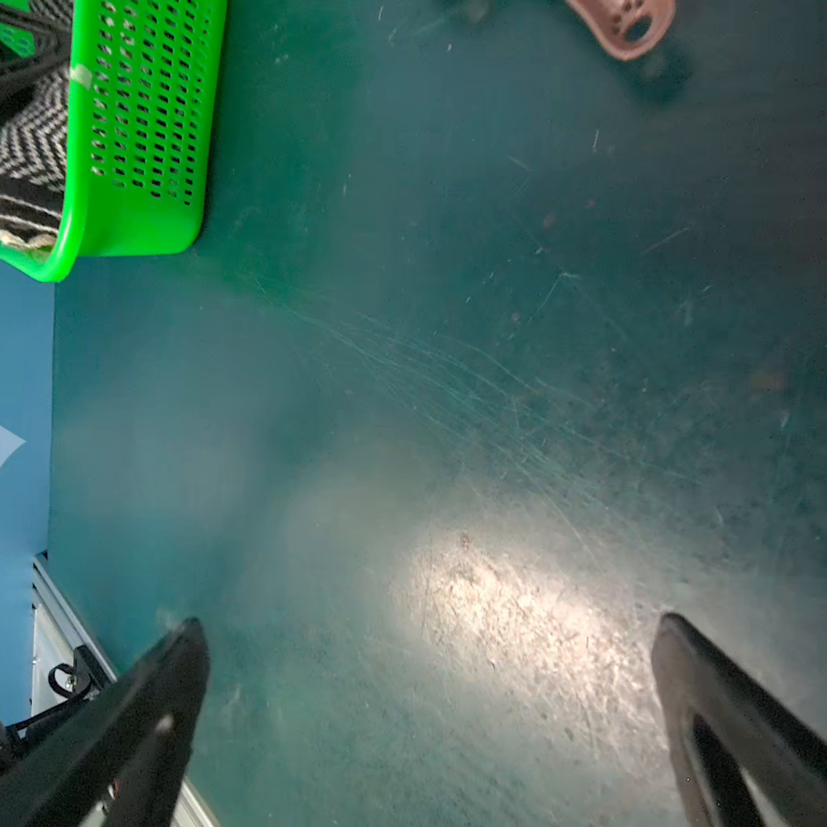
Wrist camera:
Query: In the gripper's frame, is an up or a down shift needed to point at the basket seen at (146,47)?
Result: Up.
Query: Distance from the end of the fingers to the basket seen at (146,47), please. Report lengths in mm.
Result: Around 360 mm.
